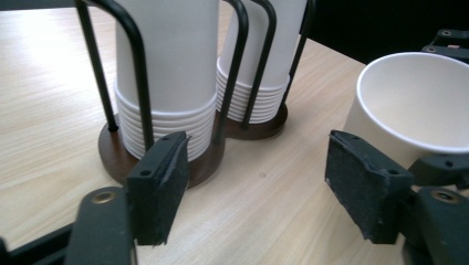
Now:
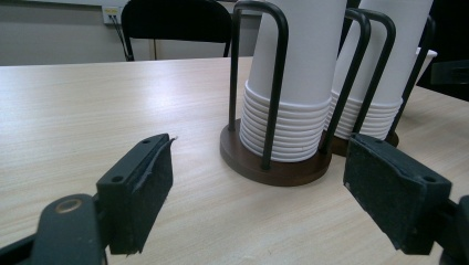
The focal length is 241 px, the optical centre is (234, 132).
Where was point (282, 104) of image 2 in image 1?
[159, 114]
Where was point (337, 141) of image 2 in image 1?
[231, 125]
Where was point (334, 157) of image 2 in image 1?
[228, 143]
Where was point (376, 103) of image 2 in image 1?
[264, 87]
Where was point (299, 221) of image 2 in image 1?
[192, 231]
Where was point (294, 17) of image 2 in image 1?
[153, 14]
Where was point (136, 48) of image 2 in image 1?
out of view
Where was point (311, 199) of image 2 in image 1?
[205, 201]
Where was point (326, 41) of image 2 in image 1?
[199, 41]
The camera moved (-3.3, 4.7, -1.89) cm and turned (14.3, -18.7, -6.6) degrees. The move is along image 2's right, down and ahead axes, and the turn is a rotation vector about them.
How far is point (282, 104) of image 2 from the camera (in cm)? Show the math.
Same point in image 1: (159, 114)
Lens distortion: small
With the camera's turn undone = (159, 114) rotated by (-14.3, 18.7, 6.6) degrees = (239, 171)
Disparity in y = 171 − 104 = 67 px
Pixels from centre = 171 − 132 = 39 px
Depth = (focal length × move down − pixels from centre × move ahead) / disparity = (241 × 4.7 − 39 × (-1.89)) / 67 = (1132.7 − (-73.71)) / 67 = 1206.41 / 67 = 18.0 cm
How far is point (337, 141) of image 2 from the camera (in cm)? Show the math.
Same point in image 1: (231, 125)
Lens distortion: small
With the camera's turn undone = (231, 125) rotated by (-14.3, 18.7, 6.6) degrees = (311, 192)
Disparity in y = 192 − 141 = 51 px
Pixels from centre = 192 − 132 = 60 px
Depth = (focal length × move down − pixels from centre × move ahead) / disparity = (241 × 4.7 − 60 × (-1.89)) / 51 = (1132.7 − (-113.4)) / 51 = 1246.1 / 51 = 24.4 cm
